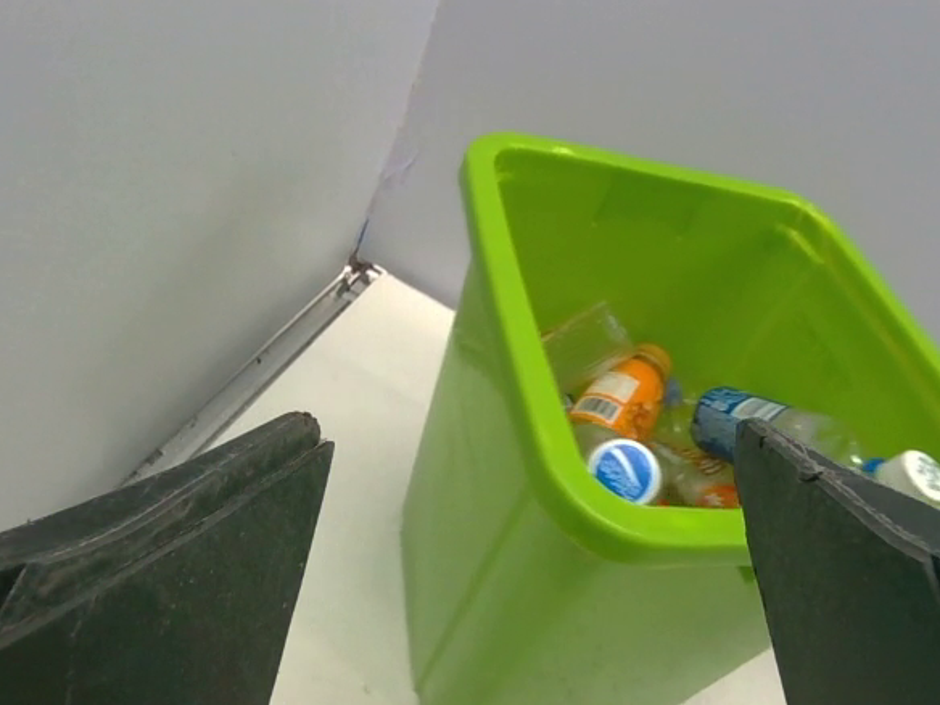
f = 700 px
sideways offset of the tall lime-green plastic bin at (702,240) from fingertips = 11.1 cm to the right
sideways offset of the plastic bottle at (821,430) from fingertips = 17.5 cm to the right
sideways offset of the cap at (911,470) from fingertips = 18.7 cm to the right
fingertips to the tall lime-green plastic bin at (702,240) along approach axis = 29.6 cm
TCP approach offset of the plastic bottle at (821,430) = 15.9 cm
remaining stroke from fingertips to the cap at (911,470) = 9.5 cm
